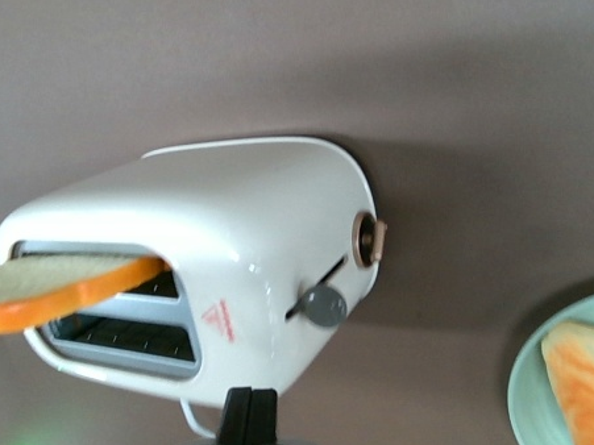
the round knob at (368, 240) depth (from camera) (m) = 0.337
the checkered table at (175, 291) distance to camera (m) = checkered table not found
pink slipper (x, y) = pink slipper not found
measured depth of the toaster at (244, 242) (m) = 0.248
